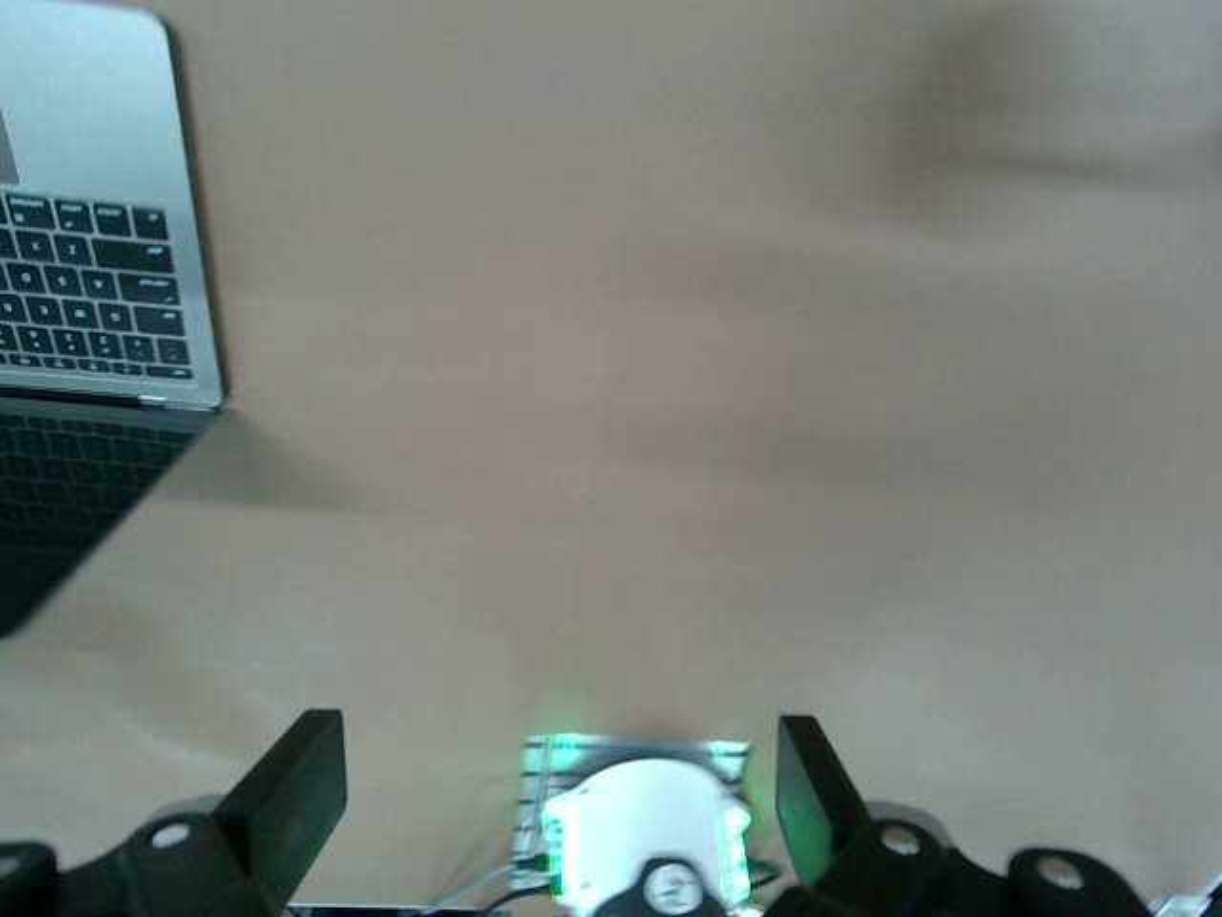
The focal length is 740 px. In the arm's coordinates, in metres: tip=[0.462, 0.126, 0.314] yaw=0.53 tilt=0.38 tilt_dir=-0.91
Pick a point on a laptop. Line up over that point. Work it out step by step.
Laptop: at (107, 339)
Where the gripper would land: (564, 310)
Offset right in the picture ≈ -0.268 m
Offset up in the picture ≈ -0.009 m
Picture right, in the arm's axes = (cos(yaw), sin(yaw)) = (cos(0.53), sin(0.53)) = (0.863, 0.506)
Picture up, in the arm's axes = (-sin(yaw), cos(yaw)) = (-0.506, 0.863)
Move = offset right × picture right + offset up × picture up = -0.268 × (0.863, 0.506) + (-0.009) × (-0.506, 0.863) = (-0.227, -0.143) m
Goal = tip + move = (0.462, 0.126) + (-0.227, -0.143) = (0.235, -0.017) m
Length of the move = √((-0.227)² + (-0.143)²) = 0.268 m
Lined up to begin with (within 0.02 m)? 0.268 ≥ 0.02, so no
